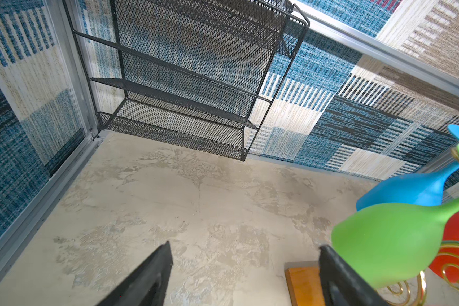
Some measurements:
- The rack at (197, 50) - right of the hand or not? (Y/N)
- N
- Given the wrist camera frame, should the end effector be moved up or down to point directly at the rack at (197, 50)?
- up
- Approach-axis distance from fingertips to the rack at (197, 50), please. In centimetres, please.
- 41.2 centimetres
